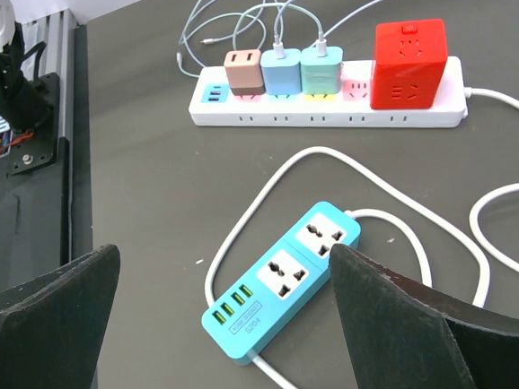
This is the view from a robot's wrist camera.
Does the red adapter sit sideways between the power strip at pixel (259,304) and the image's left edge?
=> no
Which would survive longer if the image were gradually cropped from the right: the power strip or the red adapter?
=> the power strip
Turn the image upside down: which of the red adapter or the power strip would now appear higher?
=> the power strip
